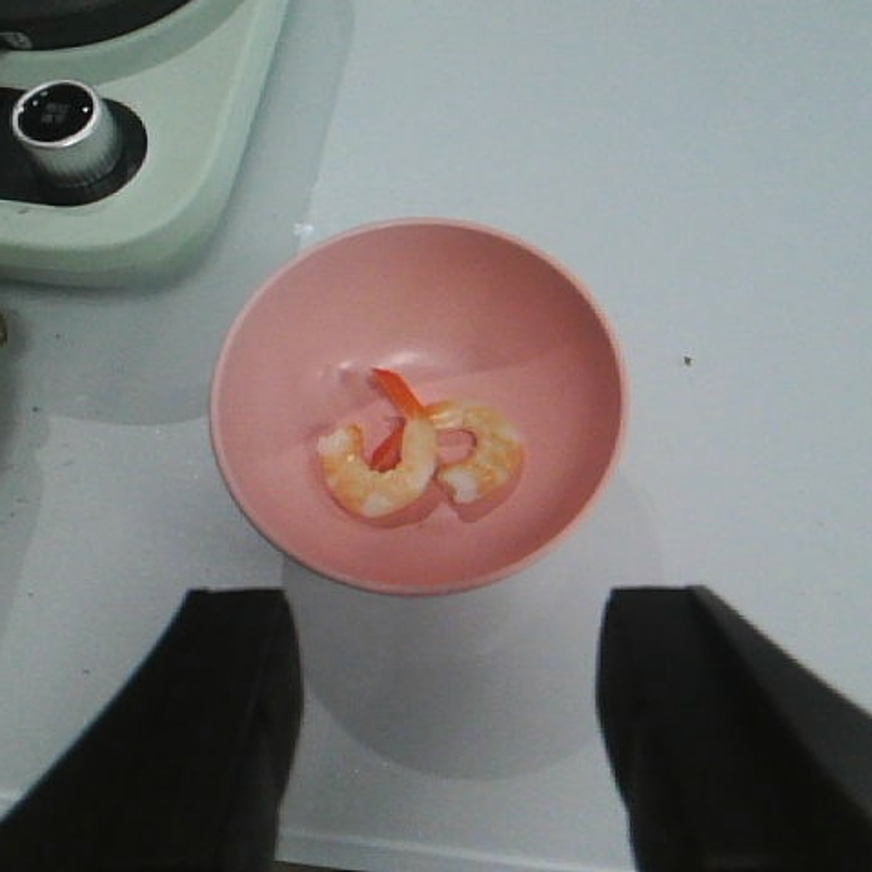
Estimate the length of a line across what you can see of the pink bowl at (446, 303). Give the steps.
Real size ≈ 13.1 cm
Edges: (212, 405), (625, 405)
Size in the image = 625 - 212 = 413 px
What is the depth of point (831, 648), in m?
0.30
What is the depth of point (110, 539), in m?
0.33
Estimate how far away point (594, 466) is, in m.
0.28
